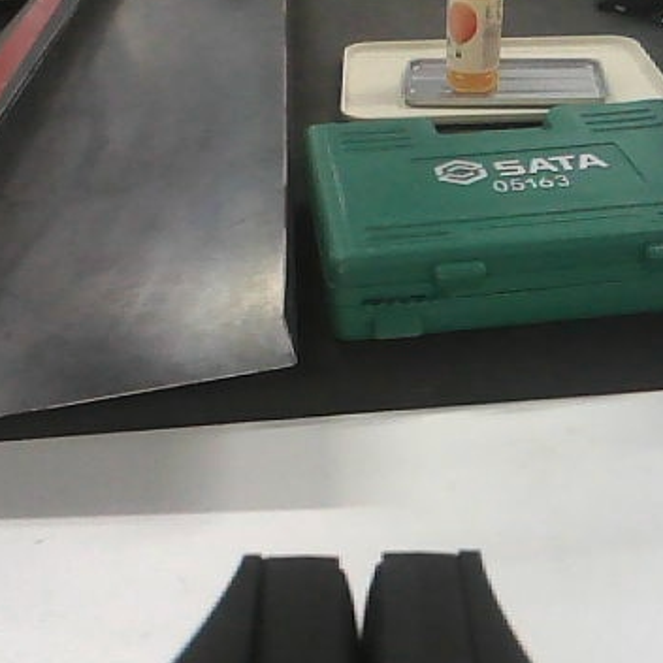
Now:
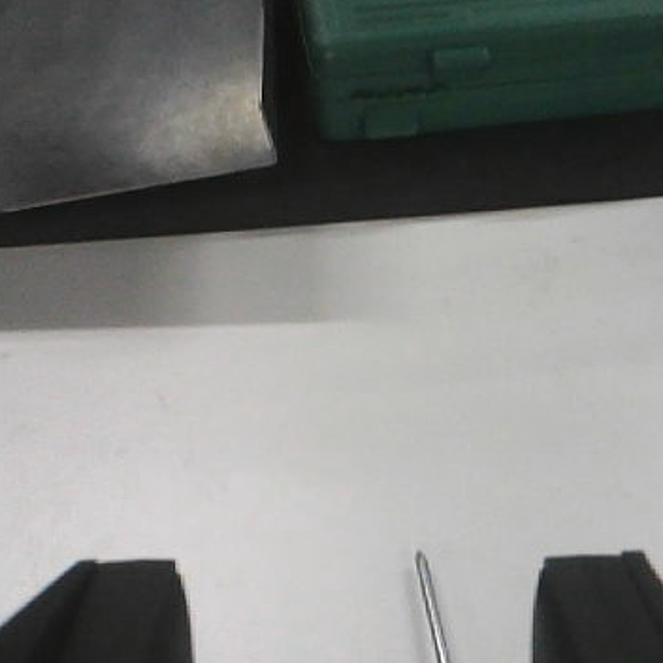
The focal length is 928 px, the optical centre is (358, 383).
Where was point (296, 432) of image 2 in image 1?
hidden
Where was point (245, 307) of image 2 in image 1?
[264, 494]
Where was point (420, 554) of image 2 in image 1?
out of view
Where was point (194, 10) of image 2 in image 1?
[223, 226]
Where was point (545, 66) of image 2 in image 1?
[536, 278]
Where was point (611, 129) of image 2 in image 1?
[598, 330]
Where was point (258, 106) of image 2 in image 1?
[281, 313]
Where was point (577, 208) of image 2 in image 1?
[570, 401]
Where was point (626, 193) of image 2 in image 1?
[615, 387]
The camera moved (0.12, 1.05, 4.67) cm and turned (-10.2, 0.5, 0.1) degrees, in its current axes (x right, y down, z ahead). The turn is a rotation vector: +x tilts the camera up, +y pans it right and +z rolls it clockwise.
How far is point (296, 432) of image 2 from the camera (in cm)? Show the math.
Same point in image 1: hidden, so can't triangulate
Depth: about 51.3 cm
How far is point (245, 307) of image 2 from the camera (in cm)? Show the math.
Same point in image 1: (264, 494)
Lens distortion: small
Without the rotation = (264, 494) rotated by (10.2, -0.5, -0.1) degrees = (256, 328)
Parallax in y = 328 - 307 = 21 px
Pixels from centre = 328 - 383 = -55 px
Depth = (focal length * move down - pixels from centre * move ahead) / parallax = (928 * 1.05 - (-55) * 4.67) / 21 = (974.4 - (-256.85)) / 21 = 1231.25 / 21 = 58.6 cm
